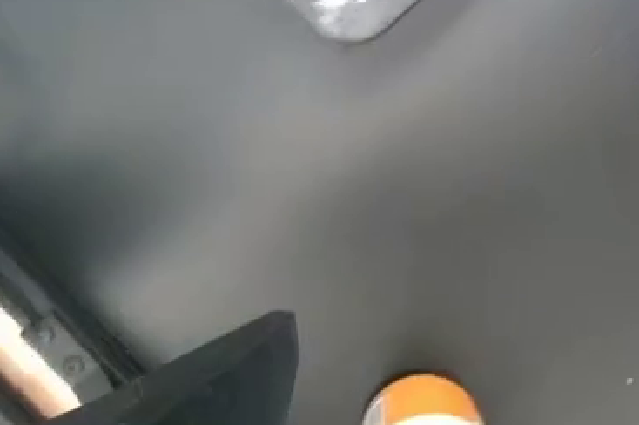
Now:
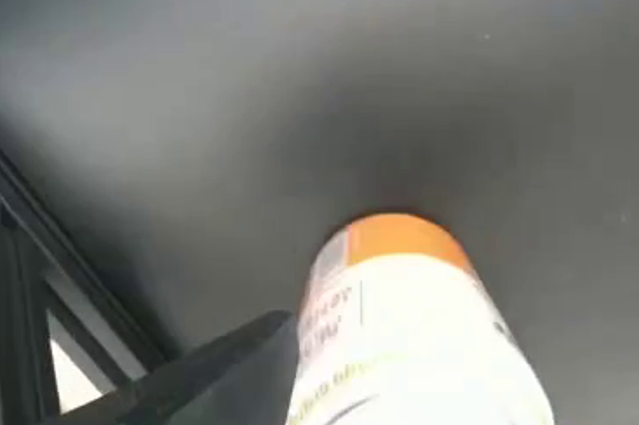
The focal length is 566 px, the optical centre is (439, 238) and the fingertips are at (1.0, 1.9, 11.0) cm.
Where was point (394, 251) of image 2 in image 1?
[417, 413]
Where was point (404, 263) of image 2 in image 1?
[424, 424]
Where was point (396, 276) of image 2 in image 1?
out of view
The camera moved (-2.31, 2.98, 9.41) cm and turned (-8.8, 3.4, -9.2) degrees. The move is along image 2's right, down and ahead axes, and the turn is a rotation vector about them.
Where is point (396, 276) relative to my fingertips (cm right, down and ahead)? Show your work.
Match in image 1: out of view, so can't triangulate
Depth ≈ 16.8 cm
Right of the camera = (x - centre x) * depth / focal length = (396 - 439) * 16.8 / 566 = -1.3 cm
Down from the camera = (y - centre y) * depth / focal length = (276 - 238) * 16.8 / 566 = 1.1 cm
From the fingertips = (right, down, depth) - fingertips = (-1.3, 1.1, 16.8) - (1.0, 1.9, 11.0) = (-2.3, -0.8, 5.8) cm
Between the fingers? no
